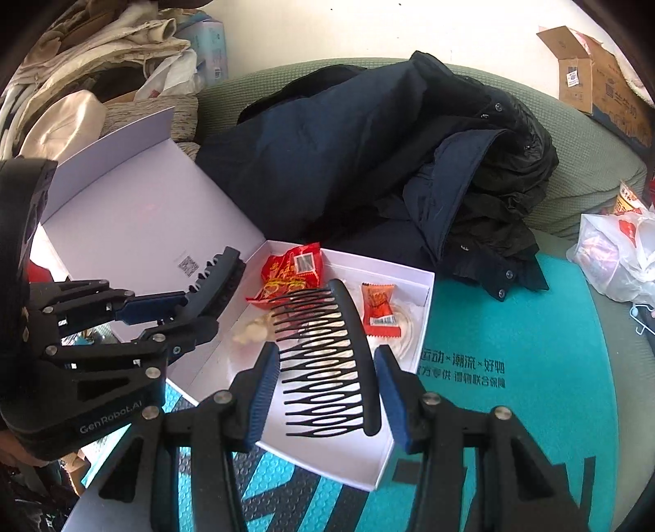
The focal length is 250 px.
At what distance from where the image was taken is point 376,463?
17.7cm

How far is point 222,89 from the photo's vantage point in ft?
1.475

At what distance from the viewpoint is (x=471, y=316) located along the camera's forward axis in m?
0.284

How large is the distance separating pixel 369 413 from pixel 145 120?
0.376 m

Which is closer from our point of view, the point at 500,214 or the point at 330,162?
the point at 330,162

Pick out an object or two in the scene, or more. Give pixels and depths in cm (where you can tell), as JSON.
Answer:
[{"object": "black toothed comb", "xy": [328, 348]}, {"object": "clip", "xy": [221, 270], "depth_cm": 16.4}, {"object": "teal mat", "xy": [512, 348], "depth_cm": 24.1}]

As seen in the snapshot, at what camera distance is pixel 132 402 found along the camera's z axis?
6.5 cm

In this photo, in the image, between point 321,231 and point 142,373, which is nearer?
point 142,373

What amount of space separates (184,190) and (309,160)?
0.167 meters

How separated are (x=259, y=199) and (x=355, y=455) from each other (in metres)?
0.302

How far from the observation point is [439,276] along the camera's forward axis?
13.36 inches

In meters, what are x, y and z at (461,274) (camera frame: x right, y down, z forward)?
(0.163, -0.010, 0.270)

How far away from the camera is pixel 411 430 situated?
0.063 meters

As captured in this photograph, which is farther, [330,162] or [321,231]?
[321,231]

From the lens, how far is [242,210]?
0.320 m

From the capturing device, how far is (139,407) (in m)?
0.067

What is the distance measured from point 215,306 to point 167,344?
54mm

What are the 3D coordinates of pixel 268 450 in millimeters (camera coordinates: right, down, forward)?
(-51, 151, 186)
